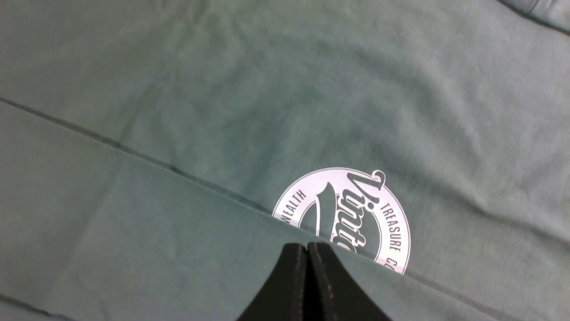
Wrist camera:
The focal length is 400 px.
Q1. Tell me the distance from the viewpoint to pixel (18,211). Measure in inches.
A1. The depth is 9.7 in.

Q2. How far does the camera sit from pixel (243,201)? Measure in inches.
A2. Somewhere near 9.8 in.

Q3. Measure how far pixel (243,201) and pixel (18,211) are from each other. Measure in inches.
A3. ~5.4 in

